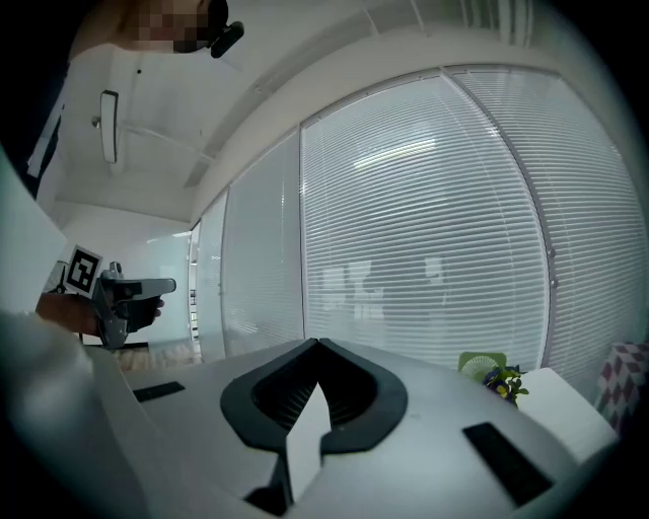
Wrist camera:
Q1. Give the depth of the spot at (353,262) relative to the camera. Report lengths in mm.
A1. 651

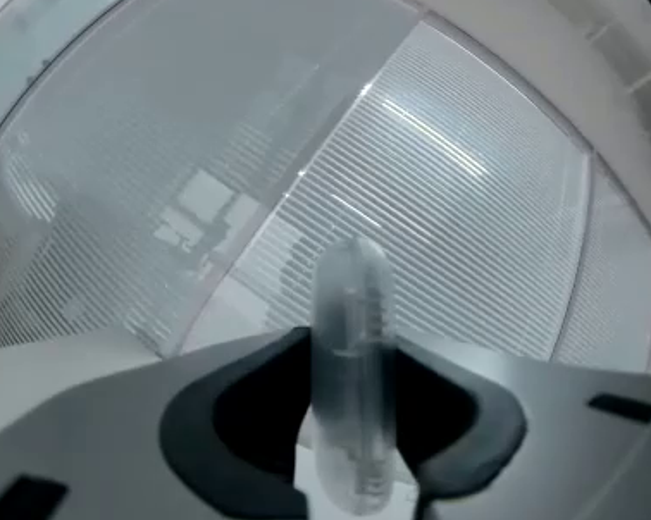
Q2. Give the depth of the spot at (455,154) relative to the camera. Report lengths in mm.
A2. 719

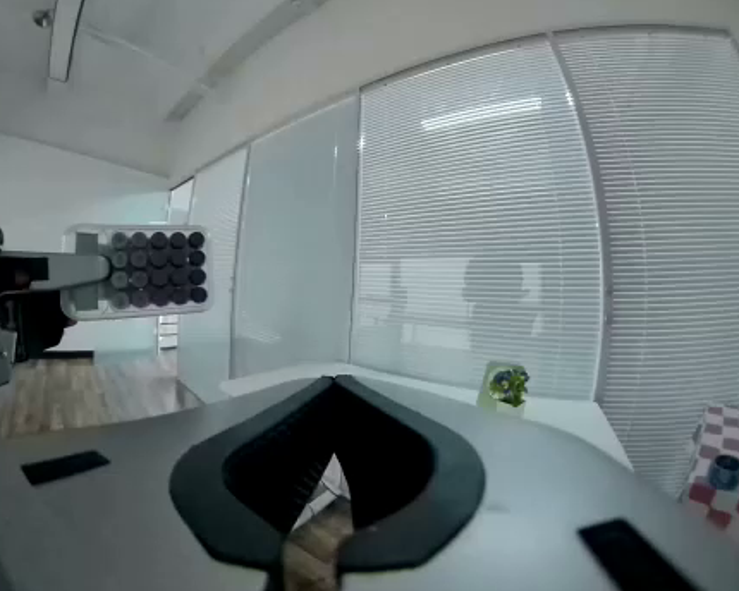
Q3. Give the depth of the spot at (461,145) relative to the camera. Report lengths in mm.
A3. 980

